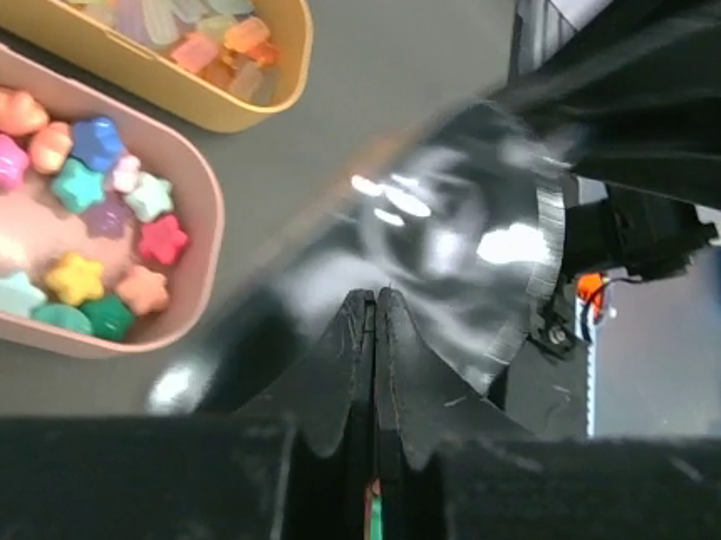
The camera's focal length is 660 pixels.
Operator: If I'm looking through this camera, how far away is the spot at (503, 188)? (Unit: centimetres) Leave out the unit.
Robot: 16.3
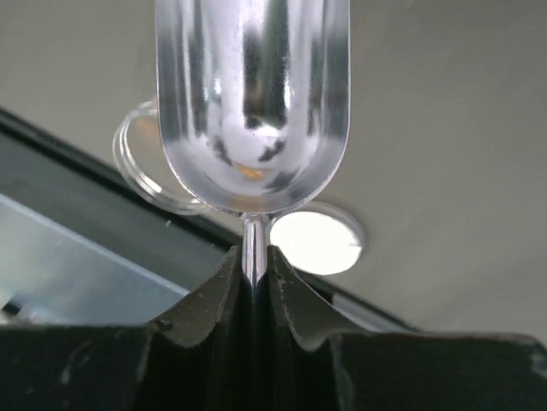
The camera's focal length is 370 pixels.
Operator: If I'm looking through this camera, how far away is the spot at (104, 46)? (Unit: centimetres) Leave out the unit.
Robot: 27.2
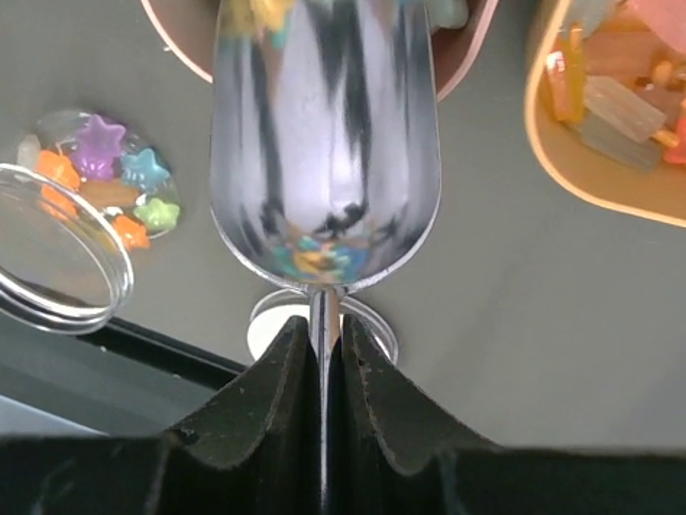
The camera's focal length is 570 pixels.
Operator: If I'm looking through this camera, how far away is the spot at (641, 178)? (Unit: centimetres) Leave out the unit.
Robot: 18.5
